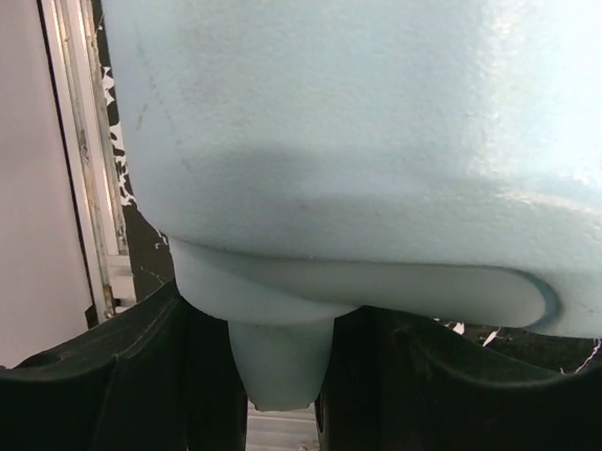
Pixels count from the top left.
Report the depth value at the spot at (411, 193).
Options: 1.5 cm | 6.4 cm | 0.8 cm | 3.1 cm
6.4 cm
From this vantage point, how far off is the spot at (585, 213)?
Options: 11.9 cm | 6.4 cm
6.4 cm
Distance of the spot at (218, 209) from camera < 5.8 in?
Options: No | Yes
Yes
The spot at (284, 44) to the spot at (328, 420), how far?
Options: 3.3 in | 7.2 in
3.3 in
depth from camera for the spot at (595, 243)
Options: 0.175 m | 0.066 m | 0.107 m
0.066 m
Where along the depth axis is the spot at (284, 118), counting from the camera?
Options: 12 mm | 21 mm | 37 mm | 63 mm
63 mm
